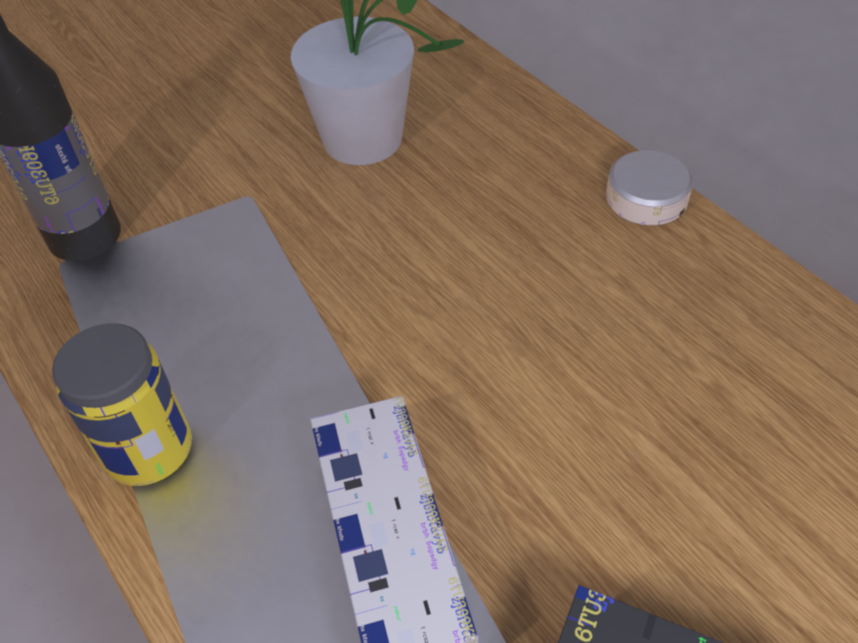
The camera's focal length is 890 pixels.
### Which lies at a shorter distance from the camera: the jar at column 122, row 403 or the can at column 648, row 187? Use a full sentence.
In this photo, of the jar at column 122, row 403 and the can at column 648, row 187, the one closer to the camera is the jar.

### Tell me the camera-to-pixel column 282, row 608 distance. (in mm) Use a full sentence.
The estimated depth of pixel column 282, row 608 from the camera is 678 mm.

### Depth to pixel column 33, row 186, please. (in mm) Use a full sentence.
In camera coordinates, pixel column 33, row 186 has a depth of 836 mm.

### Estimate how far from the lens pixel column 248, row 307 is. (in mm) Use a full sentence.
The camera is separated from pixel column 248, row 307 by 868 mm.

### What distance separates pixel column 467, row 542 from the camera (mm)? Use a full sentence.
Along the camera's viewing axis, pixel column 467, row 542 is 708 mm out.

